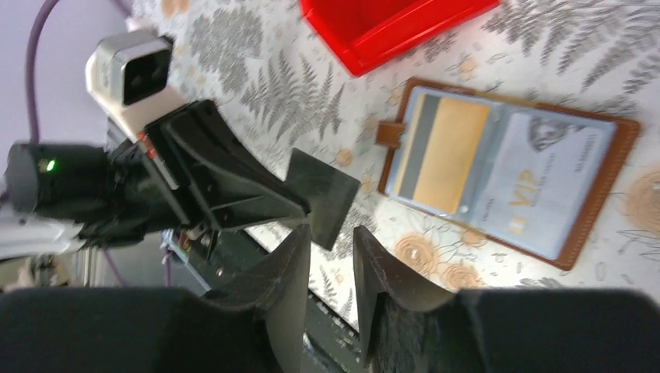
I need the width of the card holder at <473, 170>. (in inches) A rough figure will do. Just about 4 inches.
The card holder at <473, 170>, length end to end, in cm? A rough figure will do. I'd say 16 centimetres.
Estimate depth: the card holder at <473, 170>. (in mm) It's roughly 250 millimetres from the lens.
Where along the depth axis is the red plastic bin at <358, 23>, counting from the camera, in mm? 291 millimetres from the camera.
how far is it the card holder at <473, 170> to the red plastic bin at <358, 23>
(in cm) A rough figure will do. Around 16 centimetres, point to point.
